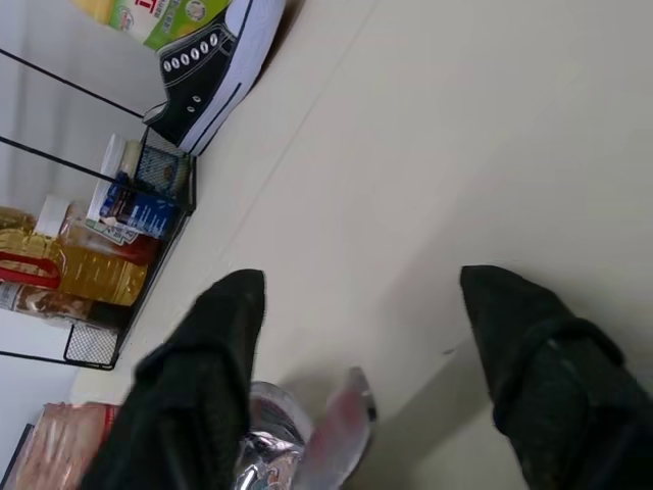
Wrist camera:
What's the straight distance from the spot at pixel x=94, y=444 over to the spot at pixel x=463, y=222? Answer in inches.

About 8.6 inches apart.

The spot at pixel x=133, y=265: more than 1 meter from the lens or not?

no

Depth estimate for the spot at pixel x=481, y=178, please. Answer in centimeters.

12.1 centimeters.

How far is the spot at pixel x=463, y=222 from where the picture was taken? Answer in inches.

It's about 4.7 inches away.

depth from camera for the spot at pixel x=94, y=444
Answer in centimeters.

Roughly 21.1 centimeters from the viewpoint.

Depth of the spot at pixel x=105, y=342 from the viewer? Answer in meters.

The depth is 0.560 meters.

